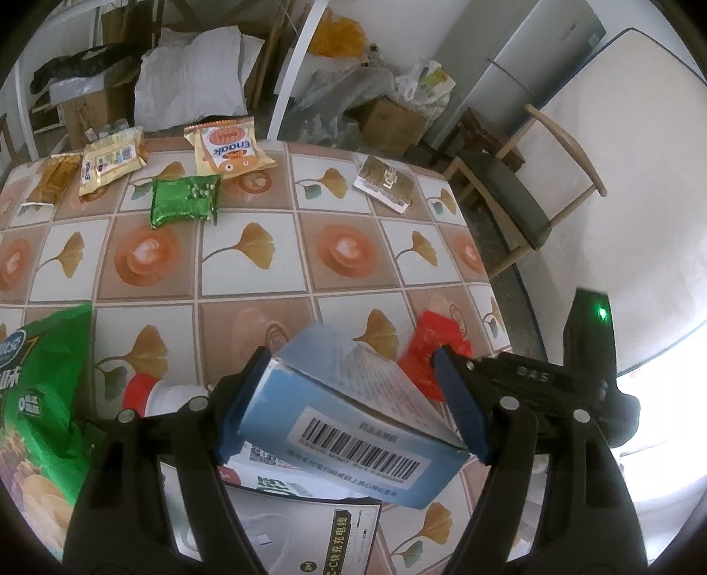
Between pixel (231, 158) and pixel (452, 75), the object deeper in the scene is pixel (452, 75).
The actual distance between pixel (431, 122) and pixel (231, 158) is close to 60in.
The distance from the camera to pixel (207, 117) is 37in.
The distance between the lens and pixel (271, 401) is 3in.
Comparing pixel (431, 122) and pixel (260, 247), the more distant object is pixel (431, 122).
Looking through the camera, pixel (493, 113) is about 51in away.
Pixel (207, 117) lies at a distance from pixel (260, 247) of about 46in.
